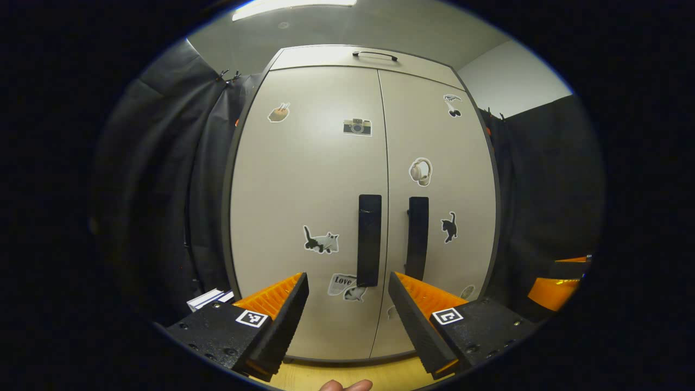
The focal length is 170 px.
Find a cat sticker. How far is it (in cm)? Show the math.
Location: (322, 245)
Endpoints: (305, 237), (338, 246)
Apparent size = √((338 - 305)² + (246 - 237)²) = 34 px
Actual size ≈ 5.0 cm
Depth = focal length · actual size / apparent size = 170 · 5.0 / 34 = 25.0 cm
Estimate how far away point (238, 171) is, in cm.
24.3
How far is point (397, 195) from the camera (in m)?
0.266
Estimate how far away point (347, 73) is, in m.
0.283
